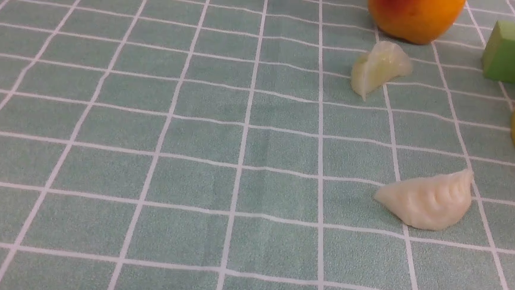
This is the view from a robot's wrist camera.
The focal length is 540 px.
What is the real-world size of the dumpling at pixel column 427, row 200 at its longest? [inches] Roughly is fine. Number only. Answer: 2
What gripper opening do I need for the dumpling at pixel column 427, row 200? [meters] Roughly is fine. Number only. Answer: 0.03
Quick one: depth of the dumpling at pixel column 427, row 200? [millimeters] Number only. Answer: 292
